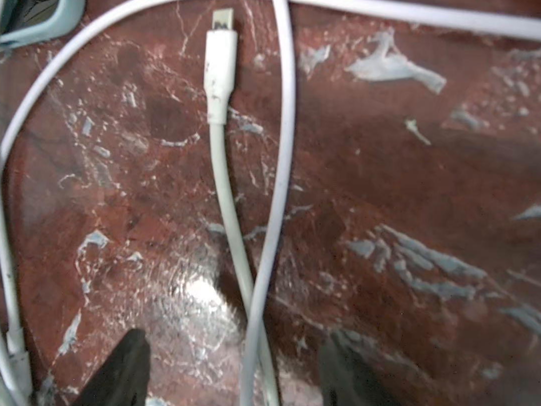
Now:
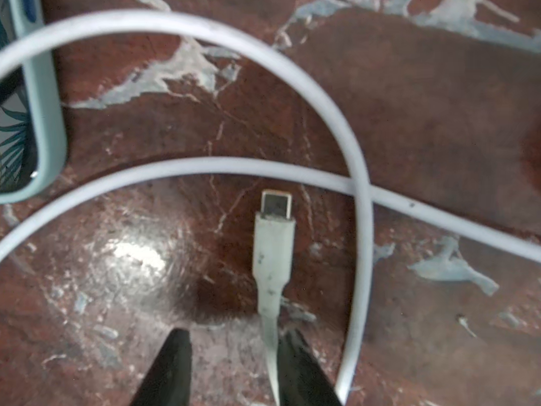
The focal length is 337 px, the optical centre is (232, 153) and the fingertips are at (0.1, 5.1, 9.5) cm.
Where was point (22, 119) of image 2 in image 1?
out of view
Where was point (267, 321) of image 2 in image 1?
[214, 127]
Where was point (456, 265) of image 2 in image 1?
[394, 62]
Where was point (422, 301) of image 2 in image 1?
[364, 105]
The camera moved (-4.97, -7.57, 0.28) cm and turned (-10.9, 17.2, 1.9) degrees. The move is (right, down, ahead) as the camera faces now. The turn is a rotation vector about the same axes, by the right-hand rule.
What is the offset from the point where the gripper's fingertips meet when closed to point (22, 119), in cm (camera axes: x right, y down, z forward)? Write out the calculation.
Match in image 1: out of view, so can't triangulate
Depth by eye ≈ 8.6 cm
Right of the camera = (x - centre x) · depth / focal length = (22 - 232) · 8.6 / 337 = -5.4 cm
Down from the camera = (y - centre y) · depth / focal length = (119 - 153) · 8.6 / 337 = -0.9 cm
From the fingertips = (right, down, depth) - fingertips = (-5.4, -0.9, 8.6) - (0.1, 5.1, 9.5) = (-5.5, -6.0, -0.9) cm
Would the fingertips close on that exact spot? no
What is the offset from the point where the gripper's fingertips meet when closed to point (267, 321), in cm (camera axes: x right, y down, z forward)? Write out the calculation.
Match in image 1: (214, 127)
Lens distortion: small
Corrected for the turn = (214, 127) rotated by (10.9, -17.2, -1.9) degrees = (103, 59)
Parallax in y = 59 - 321 = -262 px
Pixels from centre = 59 - 153 = -94 px
Depth = (focal length · move down - pixels from centre · move ahead) / parallax = (337 · (-7.57) - (-94) · 0.28) / (-262) = (-2551.09 - (-26.32)) / (-262) = -2524.77 / (-262) = 9.6 cm
Right of the camera ≈ 1.0 cm
Down from the camera ≈ 4.5 cm
From the fingertips = (right, down, depth) - fingertips = (1.0, 4.5, 9.6) - (0.1, 5.1, 9.5) = (0.9, -0.6, 0.1) cm
Would the fingertips close on that exact spot? yes
